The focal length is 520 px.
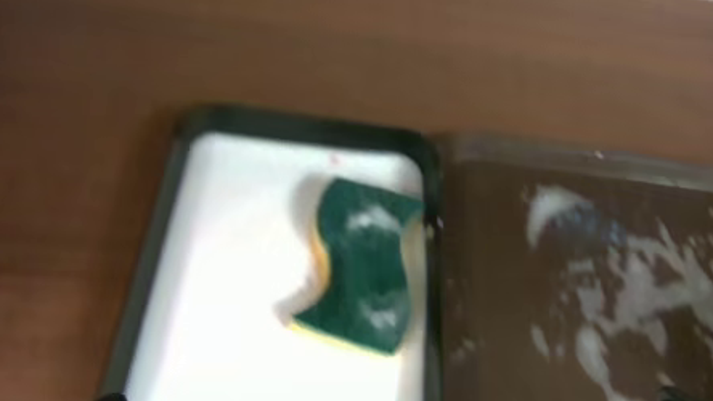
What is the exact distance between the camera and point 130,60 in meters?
0.45

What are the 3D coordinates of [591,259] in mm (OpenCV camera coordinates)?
(185, 46, 396)

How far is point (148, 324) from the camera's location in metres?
0.33

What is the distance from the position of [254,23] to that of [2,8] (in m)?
0.20

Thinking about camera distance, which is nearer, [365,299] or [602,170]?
[365,299]

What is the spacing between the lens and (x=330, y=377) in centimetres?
32.0

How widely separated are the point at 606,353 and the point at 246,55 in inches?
14.95

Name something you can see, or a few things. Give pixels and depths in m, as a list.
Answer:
- dark tray [452, 342]: 0.347 m

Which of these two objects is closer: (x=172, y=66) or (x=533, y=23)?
(x=172, y=66)

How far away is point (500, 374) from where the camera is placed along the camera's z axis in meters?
0.34

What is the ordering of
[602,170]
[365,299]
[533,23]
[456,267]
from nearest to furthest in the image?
[365,299] → [456,267] → [602,170] → [533,23]

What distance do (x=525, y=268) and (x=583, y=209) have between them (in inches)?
3.30

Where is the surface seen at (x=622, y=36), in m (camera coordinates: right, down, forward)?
(0.289, -0.179, 0.557)

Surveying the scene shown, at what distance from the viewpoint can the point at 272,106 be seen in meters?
0.44

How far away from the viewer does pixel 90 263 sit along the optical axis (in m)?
0.35

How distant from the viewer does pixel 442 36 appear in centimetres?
51.7

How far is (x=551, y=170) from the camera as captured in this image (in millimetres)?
438

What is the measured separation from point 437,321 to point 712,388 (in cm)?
20.9
